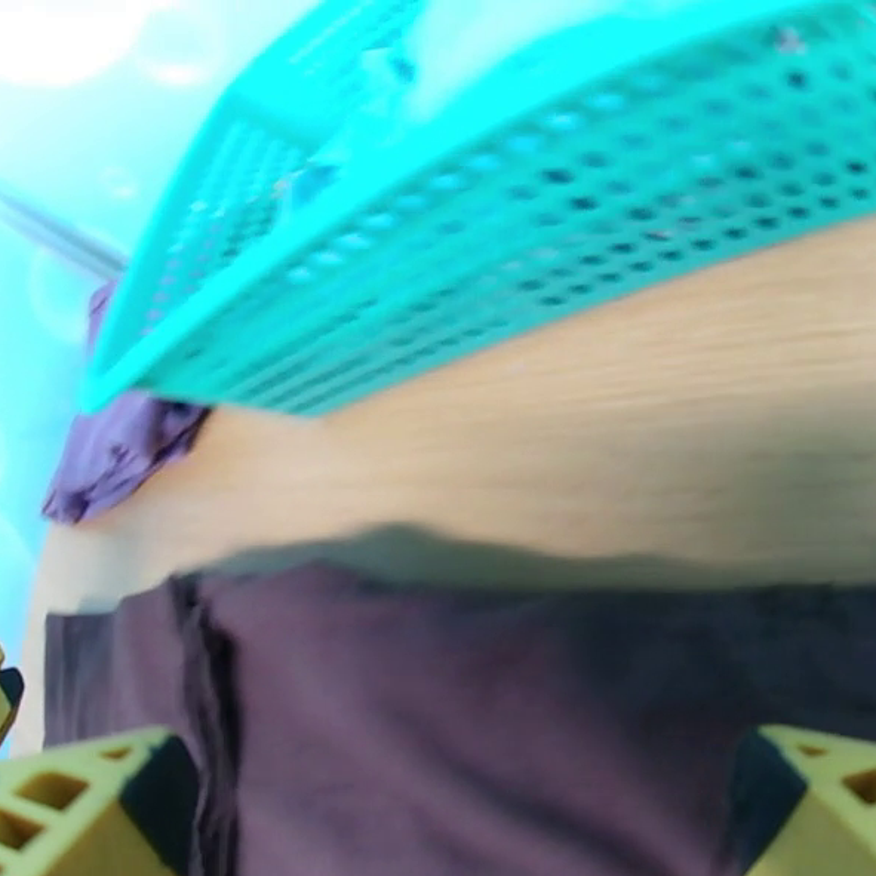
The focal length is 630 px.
### How far does the fabric at column 397, row 743 sit to either side of the jaws, in centimetres?
left: 2.1 centimetres

### fingertips to the basket at column 632, row 154, full move in tool frame pls
Use centimetres.
right: 3.6 centimetres; up: 9.0 centimetres; forward: 8.8 centimetres

### Say whether the arm needs to shift left or right to align with the purple cloth at column 117, row 445.
left

### I want to know how far the fabric at column 397, row 743 is from the camera. Use centimetres.
16.4 centimetres

